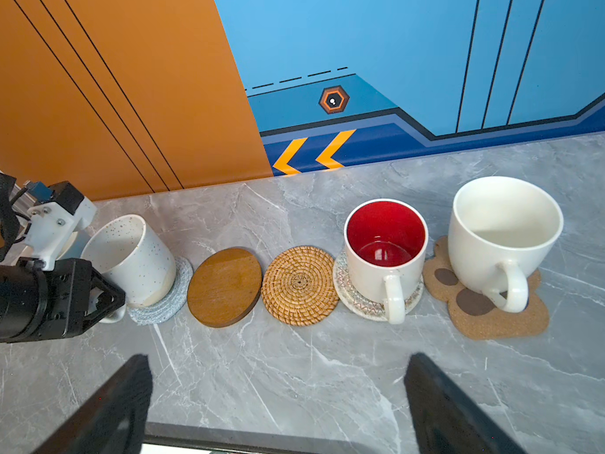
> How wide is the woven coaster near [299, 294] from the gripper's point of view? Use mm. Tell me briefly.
About 95 millimeters across.
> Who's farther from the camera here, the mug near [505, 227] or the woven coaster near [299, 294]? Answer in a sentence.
It's the woven coaster.
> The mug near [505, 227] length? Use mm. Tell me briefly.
Roughly 112 millimeters at its longest.
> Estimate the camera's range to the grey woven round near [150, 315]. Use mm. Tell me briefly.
Estimated at 418 millimeters.
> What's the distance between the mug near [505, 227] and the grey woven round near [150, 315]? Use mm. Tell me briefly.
roughly 451 millimeters
